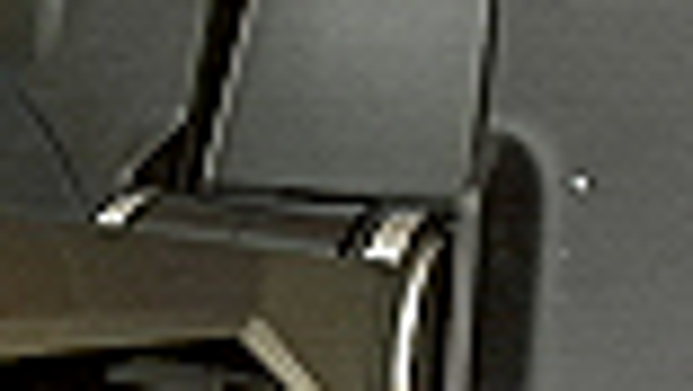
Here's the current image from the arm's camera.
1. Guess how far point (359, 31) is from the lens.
Looks like 51.5 cm.
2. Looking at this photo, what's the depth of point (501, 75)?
Around 42.9 cm.
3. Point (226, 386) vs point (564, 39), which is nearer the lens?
Looks like point (226, 386).
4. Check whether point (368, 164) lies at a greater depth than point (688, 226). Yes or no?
yes
